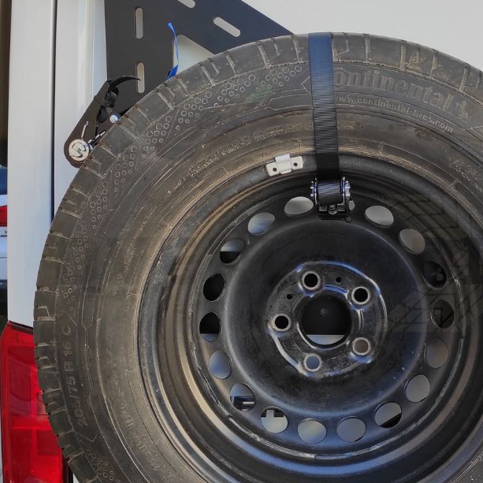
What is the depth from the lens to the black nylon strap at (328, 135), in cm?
108.2
